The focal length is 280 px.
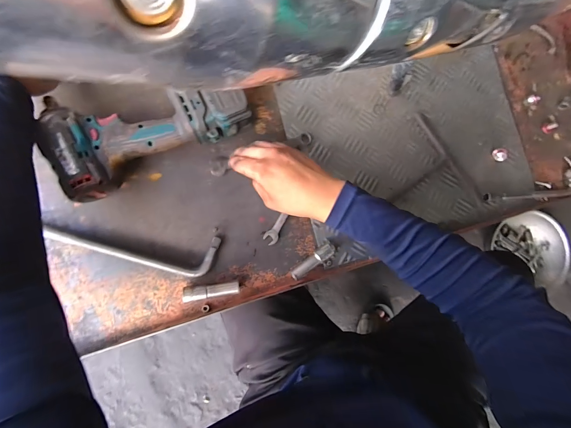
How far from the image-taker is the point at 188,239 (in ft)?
1.33

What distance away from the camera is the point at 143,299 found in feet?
1.28

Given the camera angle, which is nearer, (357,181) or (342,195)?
(342,195)

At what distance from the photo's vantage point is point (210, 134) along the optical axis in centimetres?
36.7

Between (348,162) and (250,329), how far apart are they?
358 millimetres

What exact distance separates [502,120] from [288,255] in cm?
44.4

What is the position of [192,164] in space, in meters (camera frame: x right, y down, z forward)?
(-0.138, -0.074, 0.412)

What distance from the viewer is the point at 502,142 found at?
48.1 centimetres

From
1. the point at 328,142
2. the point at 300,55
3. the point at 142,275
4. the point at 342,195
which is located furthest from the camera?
the point at 328,142

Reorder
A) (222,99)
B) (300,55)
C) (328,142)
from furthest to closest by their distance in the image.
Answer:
(328,142) → (222,99) → (300,55)

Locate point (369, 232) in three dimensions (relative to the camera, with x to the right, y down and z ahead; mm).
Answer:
(94, 21, 313)

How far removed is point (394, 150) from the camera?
459 millimetres

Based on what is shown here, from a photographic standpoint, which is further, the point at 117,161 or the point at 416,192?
the point at 416,192

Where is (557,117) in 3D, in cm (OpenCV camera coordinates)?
(48.6, -17.2, 49.7)

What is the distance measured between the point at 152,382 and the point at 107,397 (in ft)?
0.39

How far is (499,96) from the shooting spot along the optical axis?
1.606 ft

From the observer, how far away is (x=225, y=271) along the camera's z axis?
0.41 meters

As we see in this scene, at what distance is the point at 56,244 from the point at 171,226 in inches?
5.91

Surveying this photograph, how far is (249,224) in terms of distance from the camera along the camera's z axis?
16.29 inches

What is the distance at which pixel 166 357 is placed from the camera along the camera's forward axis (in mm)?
768

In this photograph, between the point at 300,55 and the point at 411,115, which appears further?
the point at 411,115

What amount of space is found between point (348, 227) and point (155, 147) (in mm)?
269

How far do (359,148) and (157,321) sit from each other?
1.310ft
